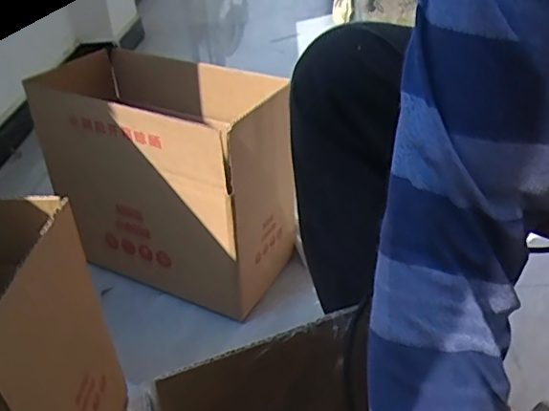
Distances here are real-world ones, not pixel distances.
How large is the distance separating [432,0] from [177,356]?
649 millimetres

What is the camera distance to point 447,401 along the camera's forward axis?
30.4 cm

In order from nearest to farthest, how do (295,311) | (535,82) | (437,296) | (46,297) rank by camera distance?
(535,82)
(437,296)
(46,297)
(295,311)

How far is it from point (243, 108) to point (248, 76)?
0.244 ft

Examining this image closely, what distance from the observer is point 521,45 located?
0.853ft

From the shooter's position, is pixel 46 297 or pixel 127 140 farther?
pixel 127 140

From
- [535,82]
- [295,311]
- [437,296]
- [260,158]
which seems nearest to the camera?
[535,82]

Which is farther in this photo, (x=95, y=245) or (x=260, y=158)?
(x=95, y=245)

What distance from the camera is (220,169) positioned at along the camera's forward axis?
0.73 m

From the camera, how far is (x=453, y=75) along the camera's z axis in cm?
28.4

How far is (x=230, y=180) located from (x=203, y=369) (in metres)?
0.37

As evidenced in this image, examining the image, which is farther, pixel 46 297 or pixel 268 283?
pixel 268 283

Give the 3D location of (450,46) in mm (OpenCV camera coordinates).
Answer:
(91, -82, 283)

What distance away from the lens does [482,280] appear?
311mm

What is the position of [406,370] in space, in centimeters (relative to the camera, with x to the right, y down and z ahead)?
(7.5, 9.5, 31.4)

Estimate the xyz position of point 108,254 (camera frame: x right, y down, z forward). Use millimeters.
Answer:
(-270, 80, 890)

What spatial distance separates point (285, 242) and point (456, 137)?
0.64 metres

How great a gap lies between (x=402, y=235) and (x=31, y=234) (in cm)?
42.7

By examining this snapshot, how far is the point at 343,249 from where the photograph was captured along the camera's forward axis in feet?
1.72

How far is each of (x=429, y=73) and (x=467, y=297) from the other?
0.407ft

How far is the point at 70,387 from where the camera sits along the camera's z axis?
67.1 centimetres

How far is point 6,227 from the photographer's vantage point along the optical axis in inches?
21.91

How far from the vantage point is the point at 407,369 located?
31.3 centimetres
